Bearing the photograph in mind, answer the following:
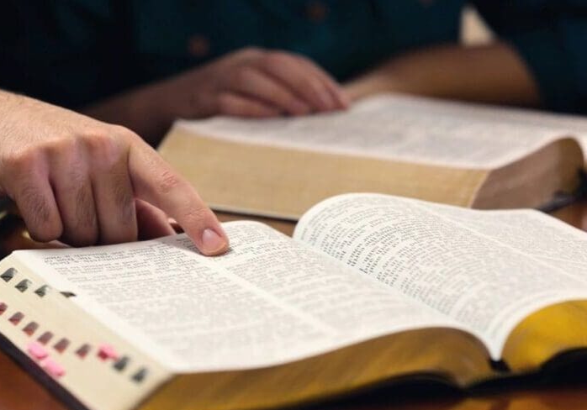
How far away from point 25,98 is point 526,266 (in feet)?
1.21

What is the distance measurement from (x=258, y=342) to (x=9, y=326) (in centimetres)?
16

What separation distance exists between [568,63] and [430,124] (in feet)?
1.39

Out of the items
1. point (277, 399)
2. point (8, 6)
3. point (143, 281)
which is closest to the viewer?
point (277, 399)

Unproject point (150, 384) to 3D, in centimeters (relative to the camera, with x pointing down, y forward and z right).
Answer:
(8, 48, -6)

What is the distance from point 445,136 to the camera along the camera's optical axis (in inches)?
38.5

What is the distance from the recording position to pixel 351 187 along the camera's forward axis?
86 cm

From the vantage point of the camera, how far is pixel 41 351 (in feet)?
1.80

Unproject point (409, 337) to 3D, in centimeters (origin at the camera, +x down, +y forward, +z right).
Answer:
(7, 52, 6)

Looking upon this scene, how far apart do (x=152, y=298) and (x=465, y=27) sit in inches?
79.4

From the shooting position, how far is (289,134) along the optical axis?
0.99 m

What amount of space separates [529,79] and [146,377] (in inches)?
39.1

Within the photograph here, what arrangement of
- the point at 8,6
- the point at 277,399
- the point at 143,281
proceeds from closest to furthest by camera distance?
the point at 277,399 < the point at 143,281 < the point at 8,6

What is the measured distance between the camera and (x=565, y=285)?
591 mm

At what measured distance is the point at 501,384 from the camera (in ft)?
1.81

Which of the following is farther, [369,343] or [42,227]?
[42,227]

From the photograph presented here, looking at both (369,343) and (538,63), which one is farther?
(538,63)

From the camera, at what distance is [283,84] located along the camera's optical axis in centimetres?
111

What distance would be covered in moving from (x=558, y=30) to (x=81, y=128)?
0.89m

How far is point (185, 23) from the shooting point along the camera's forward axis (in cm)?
131

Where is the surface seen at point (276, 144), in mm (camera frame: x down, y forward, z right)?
(-54, 942, -15)

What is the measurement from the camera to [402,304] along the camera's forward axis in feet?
1.83

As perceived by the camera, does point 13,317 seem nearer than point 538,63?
Yes
